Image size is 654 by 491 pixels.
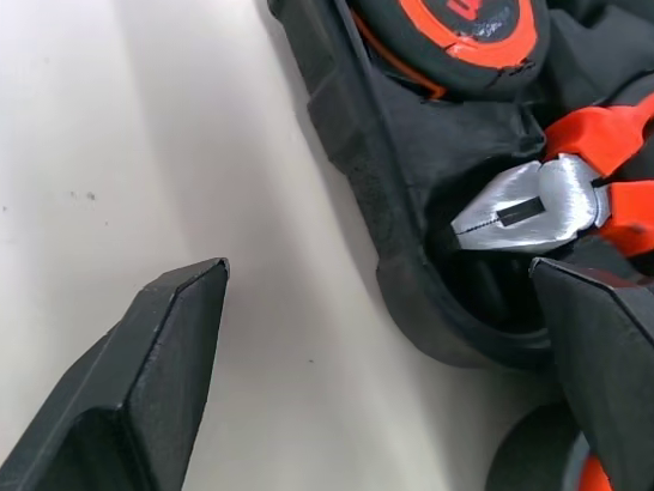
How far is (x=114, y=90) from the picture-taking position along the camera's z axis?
113mm

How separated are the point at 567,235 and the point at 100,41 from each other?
0.12 m

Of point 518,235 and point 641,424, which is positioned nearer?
point 641,424

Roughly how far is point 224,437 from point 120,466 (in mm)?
34

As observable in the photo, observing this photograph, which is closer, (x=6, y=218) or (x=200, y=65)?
(x=6, y=218)

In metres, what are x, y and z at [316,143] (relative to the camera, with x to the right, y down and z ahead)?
(-0.003, -0.027, 0.126)

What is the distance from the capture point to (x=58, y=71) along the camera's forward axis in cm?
11.0

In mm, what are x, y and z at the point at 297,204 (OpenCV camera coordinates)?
(-7, -10, 119)

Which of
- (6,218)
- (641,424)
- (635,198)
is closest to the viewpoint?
(641,424)

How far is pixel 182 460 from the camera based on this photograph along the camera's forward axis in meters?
0.07

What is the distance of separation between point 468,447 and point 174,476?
0.240 feet

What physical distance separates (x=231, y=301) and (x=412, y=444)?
5.4 cm

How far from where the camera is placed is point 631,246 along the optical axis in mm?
118

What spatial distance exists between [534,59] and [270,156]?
75 mm

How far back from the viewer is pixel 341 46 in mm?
107

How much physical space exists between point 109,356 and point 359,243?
6.9 centimetres

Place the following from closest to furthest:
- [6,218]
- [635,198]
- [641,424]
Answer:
1. [641,424]
2. [6,218]
3. [635,198]

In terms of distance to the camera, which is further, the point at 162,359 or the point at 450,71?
the point at 450,71

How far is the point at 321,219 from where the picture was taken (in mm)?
120

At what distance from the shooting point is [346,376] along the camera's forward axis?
10.9 centimetres

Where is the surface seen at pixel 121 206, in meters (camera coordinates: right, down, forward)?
(-0.045, -0.008, 0.105)

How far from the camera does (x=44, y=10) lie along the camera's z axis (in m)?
0.11

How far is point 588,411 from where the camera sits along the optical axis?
3.12 inches
